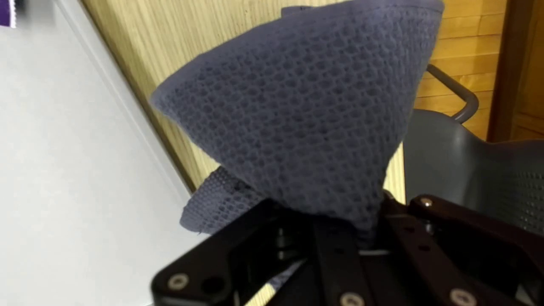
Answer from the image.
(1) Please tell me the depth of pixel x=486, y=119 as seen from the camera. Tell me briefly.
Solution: Its depth is about 1129 millimeters.
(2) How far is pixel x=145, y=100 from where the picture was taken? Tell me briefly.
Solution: Its depth is about 247 millimeters.
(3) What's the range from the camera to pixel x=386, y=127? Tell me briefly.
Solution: Roughly 116 millimeters.
